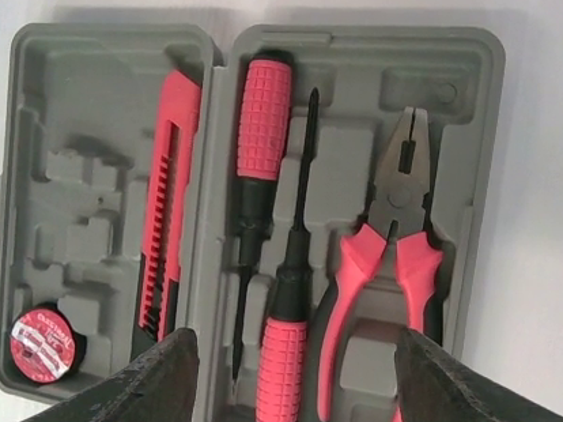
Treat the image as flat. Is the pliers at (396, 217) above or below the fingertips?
above
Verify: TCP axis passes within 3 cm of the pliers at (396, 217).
no
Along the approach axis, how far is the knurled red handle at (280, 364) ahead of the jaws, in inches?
1.7 in
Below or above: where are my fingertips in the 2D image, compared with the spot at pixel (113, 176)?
below
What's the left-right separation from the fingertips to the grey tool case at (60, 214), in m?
0.133 m to the left
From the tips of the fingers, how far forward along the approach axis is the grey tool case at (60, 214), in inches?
5.3 in
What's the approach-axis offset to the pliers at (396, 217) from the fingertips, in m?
0.083 m
